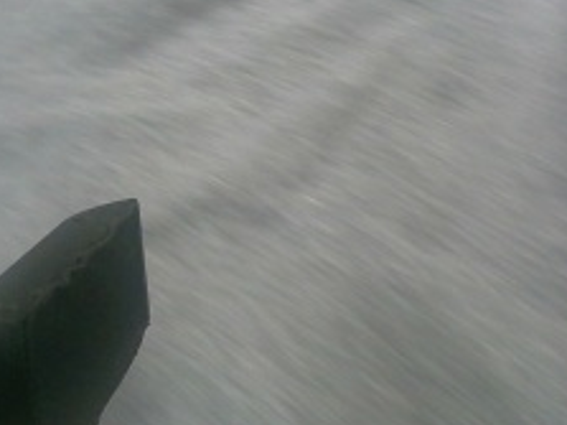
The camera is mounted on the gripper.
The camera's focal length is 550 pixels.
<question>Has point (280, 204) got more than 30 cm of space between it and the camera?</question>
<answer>nope</answer>
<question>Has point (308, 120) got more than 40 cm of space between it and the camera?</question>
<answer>nope</answer>
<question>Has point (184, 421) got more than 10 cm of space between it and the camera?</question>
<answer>yep</answer>
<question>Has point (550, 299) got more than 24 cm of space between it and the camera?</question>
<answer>nope</answer>
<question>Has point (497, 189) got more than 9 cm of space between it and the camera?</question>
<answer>yep</answer>
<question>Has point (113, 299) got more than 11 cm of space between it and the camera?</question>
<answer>nope</answer>
